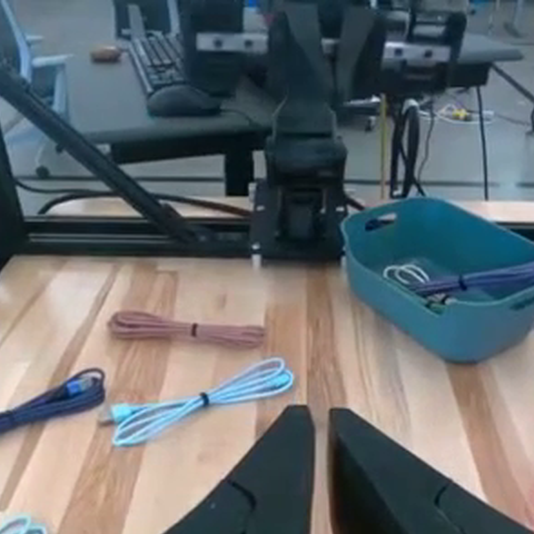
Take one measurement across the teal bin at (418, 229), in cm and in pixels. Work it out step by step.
Actual size: about 21.5 cm
Edge pixels: (342, 227), (532, 322)
Size in the image = sqrt((532 - 342)^2 + (322 - 227)^2) = 212 px
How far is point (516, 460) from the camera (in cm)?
47.0
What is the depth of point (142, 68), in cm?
115.5
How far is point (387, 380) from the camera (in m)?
0.547
